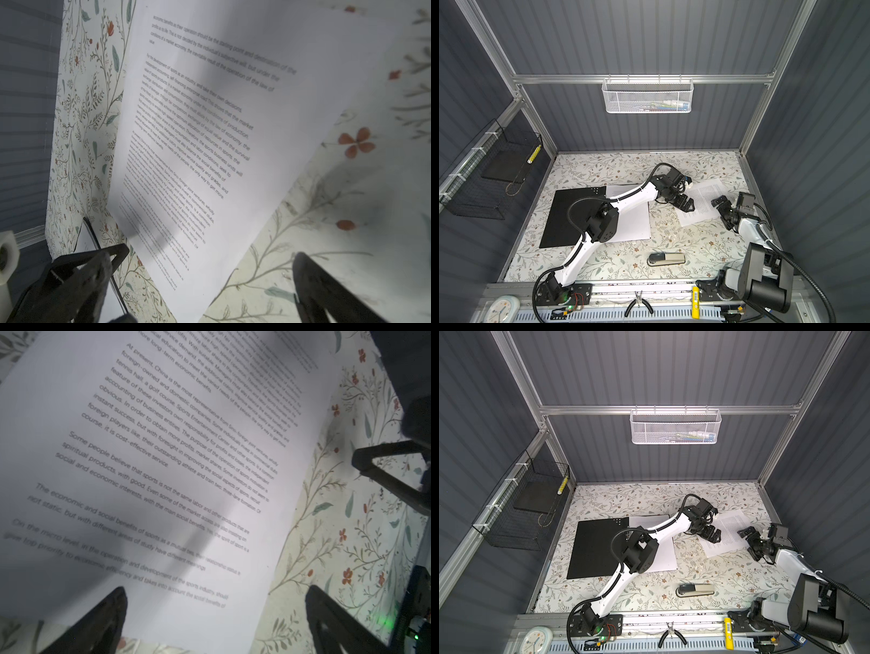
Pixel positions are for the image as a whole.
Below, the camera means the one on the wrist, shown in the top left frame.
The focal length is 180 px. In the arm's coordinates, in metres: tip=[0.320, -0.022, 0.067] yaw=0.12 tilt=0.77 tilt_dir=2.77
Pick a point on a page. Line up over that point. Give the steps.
Page: pixel (205, 127)
Where the gripper would land: (250, 221)
Gap right in the picture ≈ -0.041 m
Gap up in the picture ≈ 0.067 m
Picture right, in the arm's axes = (cos(yaw), sin(yaw)) = (cos(0.12), sin(0.12)) = (0.993, 0.120)
Picture up, in the arm's axes = (-sin(yaw), cos(yaw)) = (-0.120, 0.993)
Move = gap right × picture right + gap up × picture up = -0.041 × (0.993, 0.120) + 0.067 × (-0.120, 0.993) = (-0.049, 0.062) m
Target = tip + move = (0.320, -0.022) + (-0.049, 0.062) = (0.271, 0.040) m
Length of the move = √((-0.049)² + 0.062²) = 0.079 m
Lined up to begin with (within 0.02 m)? 0.079 ≥ 0.02, so no
